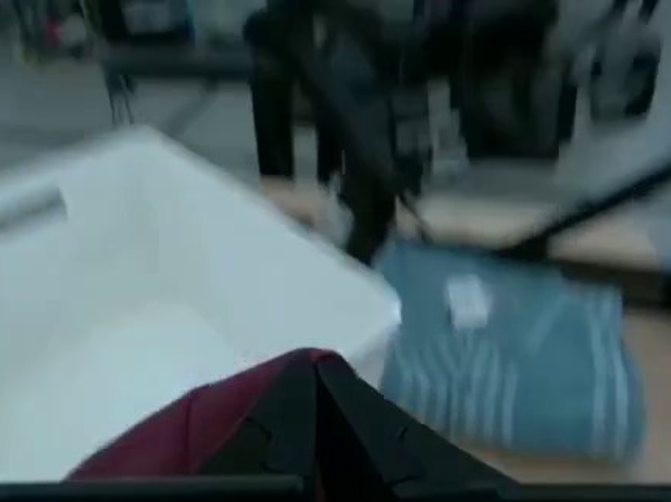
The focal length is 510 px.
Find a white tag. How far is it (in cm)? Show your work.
Position in the image: (468, 298)
Edge pixels: (448, 303), (490, 300)
Apparent size = √((490 − 448)² + (303 − 300)²) = 42 px
Physical size ≈ 4.6 cm
Depth = focal length × physical size / apparent size = 510 × 4.6 / 42 = 55.9 cm
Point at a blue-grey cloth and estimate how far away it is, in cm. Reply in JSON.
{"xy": [520, 382], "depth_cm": 46.7}
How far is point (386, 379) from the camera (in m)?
0.49
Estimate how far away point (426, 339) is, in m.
0.52
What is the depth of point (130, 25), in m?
1.02
